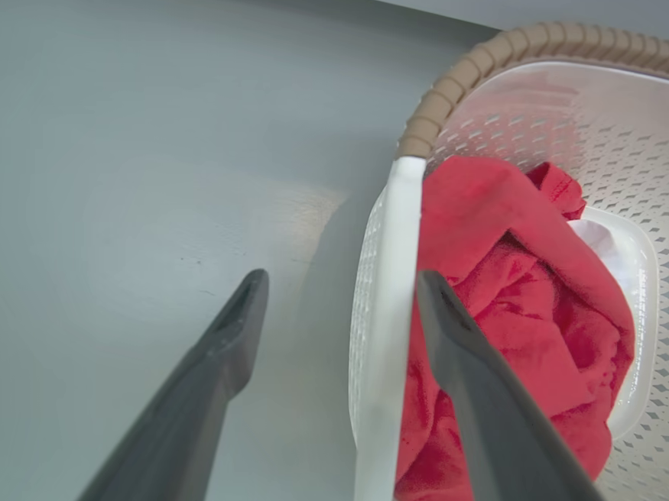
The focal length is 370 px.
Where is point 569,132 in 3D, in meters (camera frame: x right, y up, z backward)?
(0.116, 0.058, -0.181)

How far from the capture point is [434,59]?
0.926 feet

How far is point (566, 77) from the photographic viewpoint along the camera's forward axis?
0.136m

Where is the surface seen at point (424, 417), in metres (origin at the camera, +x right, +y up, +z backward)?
(0.035, -0.064, -0.139)

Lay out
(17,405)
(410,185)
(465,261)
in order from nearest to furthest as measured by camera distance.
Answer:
1. (410,185)
2. (465,261)
3. (17,405)

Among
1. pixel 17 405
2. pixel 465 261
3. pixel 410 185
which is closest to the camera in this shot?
pixel 410 185

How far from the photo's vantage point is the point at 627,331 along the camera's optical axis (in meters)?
0.153

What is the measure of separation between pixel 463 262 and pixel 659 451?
0.825 feet

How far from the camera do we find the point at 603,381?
15.3cm

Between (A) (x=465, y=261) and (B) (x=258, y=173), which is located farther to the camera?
(B) (x=258, y=173)

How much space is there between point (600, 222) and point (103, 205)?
1.124 ft

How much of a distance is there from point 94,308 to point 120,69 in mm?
154

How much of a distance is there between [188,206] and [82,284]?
0.267 feet

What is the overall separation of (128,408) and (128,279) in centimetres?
8.3

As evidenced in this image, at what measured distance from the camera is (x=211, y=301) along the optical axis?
9.69 inches

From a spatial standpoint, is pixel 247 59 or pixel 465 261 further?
pixel 247 59

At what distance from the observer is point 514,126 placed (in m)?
0.171

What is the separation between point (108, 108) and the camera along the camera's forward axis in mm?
240

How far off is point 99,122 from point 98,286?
0.104 meters

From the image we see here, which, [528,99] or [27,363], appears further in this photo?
[27,363]

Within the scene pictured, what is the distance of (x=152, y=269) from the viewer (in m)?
0.241

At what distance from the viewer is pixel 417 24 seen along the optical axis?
28.1 centimetres

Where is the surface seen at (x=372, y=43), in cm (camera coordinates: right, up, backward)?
(2.8, 15.0, -27.5)
